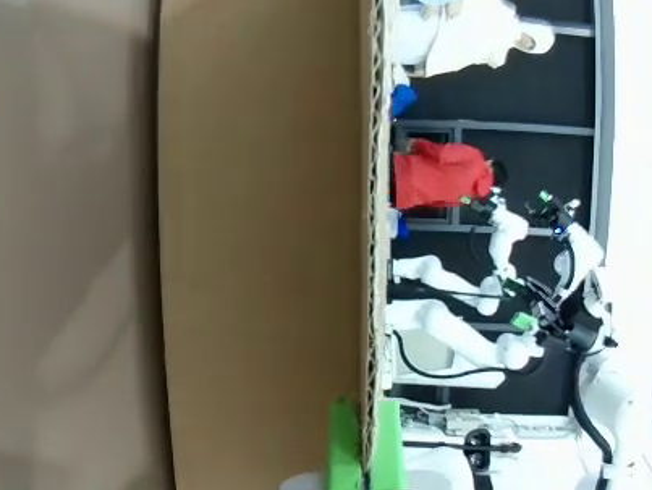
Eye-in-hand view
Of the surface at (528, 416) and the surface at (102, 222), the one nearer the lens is the surface at (102, 222).
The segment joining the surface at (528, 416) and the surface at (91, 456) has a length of 538 centimeters.
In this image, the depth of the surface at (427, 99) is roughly 449 centimeters.
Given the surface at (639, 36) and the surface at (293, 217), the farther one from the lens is the surface at (639, 36).
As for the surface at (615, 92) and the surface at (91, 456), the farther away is the surface at (615, 92).
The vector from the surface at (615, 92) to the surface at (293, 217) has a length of 466 centimeters.
